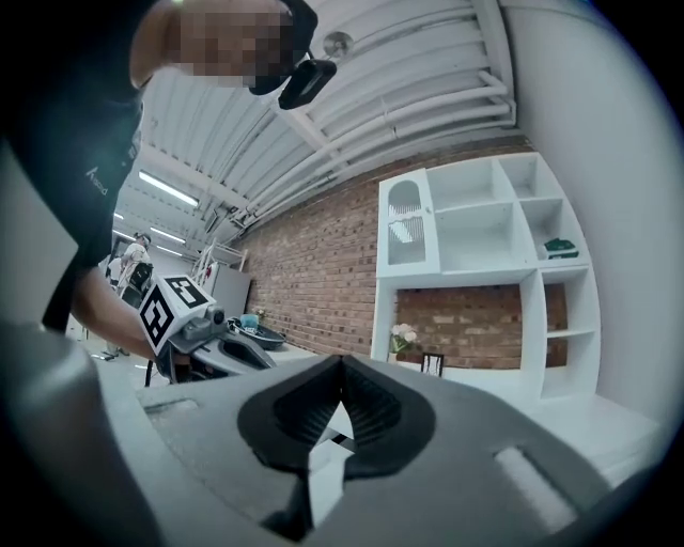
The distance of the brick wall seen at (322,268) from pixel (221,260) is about 2.99m.
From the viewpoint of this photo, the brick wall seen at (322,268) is 1.61m away.
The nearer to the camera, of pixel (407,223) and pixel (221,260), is pixel (407,223).
